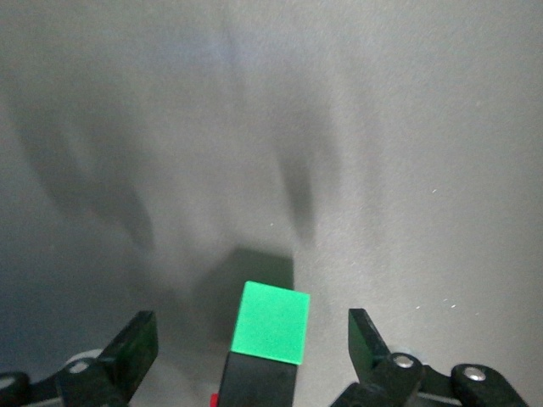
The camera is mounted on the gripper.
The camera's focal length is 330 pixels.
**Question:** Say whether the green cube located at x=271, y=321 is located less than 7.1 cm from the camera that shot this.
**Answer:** No

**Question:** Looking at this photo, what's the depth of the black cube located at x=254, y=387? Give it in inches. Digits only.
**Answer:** 5.8

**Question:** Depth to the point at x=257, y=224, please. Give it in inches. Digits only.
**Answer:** 7.4

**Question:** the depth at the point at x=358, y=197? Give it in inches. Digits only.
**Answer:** 7.2

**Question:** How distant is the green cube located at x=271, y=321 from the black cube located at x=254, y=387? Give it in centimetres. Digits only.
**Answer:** 2.9

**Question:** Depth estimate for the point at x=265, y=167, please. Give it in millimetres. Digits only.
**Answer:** 179

